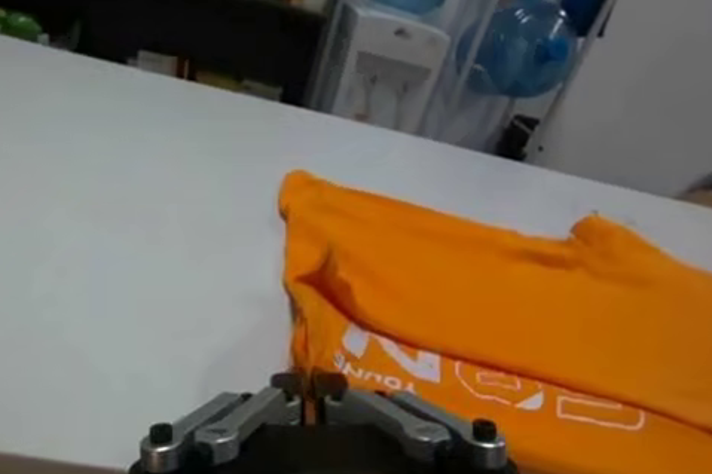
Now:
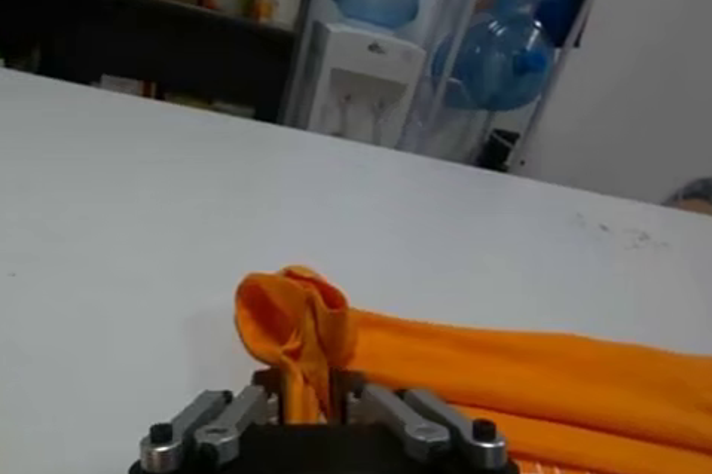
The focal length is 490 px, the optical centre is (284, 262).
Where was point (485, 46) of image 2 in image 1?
[509, 34]
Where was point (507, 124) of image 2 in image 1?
[528, 110]
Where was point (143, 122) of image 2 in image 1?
[197, 105]
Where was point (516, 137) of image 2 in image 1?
[535, 123]
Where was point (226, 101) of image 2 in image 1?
[255, 80]
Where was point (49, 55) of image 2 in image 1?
[88, 30]
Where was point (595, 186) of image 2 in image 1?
[612, 174]
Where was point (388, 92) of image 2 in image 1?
[412, 76]
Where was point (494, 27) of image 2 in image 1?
[519, 15]
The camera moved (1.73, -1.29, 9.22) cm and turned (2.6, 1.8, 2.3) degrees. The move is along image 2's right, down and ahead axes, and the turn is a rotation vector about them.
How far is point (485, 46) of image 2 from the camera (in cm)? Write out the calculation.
In image 1: (509, 34)
Lens distortion: small
Without the rotation = (509, 34) rotated by (-2.6, -1.8, -2.3) degrees = (478, 55)
Parallax in y = 55 - 46 = 9 px, too small to triangulate
Depth by eye ≈ 144.1 cm
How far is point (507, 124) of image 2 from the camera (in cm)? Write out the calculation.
In image 1: (528, 110)
Lens distortion: small
Without the rotation = (528, 110) rotated by (-2.6, -1.8, -2.3) degrees = (500, 127)
Parallax in x = 500 - 507 = -7 px, too small to triangulate
Depth by eye ≈ 193.6 cm
